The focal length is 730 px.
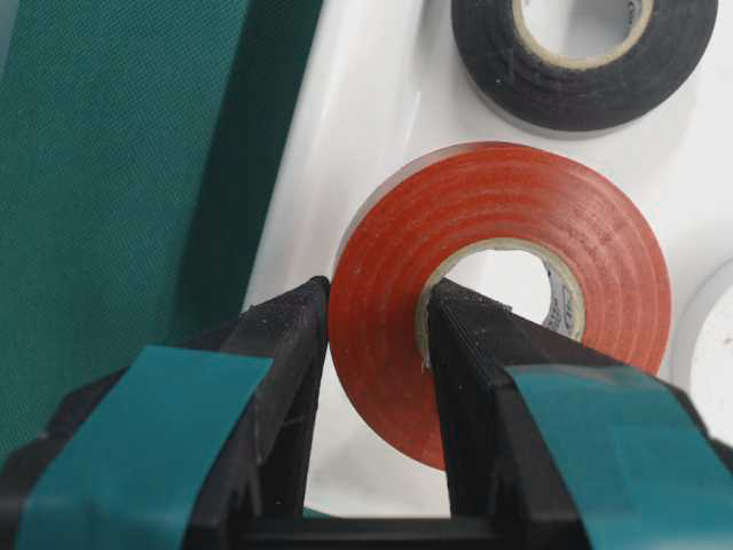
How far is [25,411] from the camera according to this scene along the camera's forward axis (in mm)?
234

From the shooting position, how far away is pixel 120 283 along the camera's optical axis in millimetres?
226

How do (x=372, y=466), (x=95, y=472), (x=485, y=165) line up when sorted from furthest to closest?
(x=372, y=466)
(x=485, y=165)
(x=95, y=472)

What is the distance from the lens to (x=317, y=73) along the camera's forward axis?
18.0 centimetres

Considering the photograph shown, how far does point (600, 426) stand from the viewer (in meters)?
0.076

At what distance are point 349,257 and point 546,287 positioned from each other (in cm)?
8.3

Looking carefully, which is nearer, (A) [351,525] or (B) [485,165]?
(A) [351,525]

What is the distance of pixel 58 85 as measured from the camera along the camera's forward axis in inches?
8.96

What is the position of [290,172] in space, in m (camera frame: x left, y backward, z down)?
(0.016, -0.179, -0.024)

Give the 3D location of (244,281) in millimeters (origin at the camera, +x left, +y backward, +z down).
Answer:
(34, -225, 3)

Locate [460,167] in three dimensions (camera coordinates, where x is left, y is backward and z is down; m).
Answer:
(-0.021, -0.142, -0.020)

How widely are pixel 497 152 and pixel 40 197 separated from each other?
6.05 inches

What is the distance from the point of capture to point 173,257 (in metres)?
0.225

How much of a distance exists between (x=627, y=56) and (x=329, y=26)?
8.3cm

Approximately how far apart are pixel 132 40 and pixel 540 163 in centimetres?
14.2

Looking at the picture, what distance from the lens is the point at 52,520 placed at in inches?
2.51

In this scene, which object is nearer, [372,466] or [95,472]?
[95,472]

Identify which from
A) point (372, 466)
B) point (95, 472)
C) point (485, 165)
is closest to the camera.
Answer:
point (95, 472)

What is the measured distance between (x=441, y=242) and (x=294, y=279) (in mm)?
52

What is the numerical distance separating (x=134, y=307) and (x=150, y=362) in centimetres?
14.3

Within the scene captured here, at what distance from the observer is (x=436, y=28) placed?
21.6cm

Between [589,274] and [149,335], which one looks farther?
[149,335]

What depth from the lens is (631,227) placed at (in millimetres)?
144
